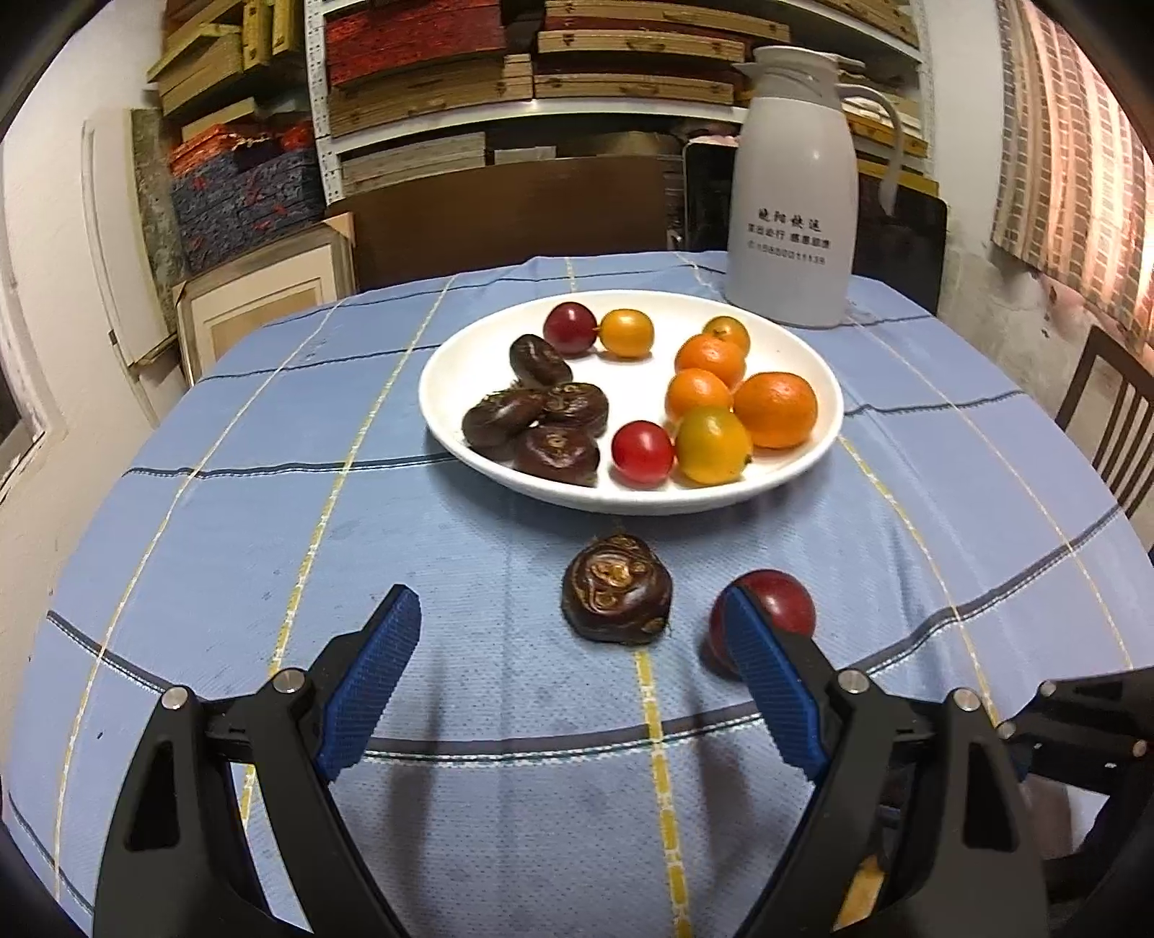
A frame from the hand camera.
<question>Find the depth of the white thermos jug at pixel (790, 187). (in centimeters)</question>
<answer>30.6 cm or so.</answer>
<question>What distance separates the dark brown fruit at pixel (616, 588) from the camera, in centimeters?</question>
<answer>About 15.6 cm.</answer>
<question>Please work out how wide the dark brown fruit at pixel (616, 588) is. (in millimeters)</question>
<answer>About 40 mm.</answer>
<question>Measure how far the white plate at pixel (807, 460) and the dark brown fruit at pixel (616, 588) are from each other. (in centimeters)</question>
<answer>About 10.2 cm, straight-line.</answer>
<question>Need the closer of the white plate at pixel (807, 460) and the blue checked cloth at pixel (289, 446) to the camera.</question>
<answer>The white plate is closer.</answer>
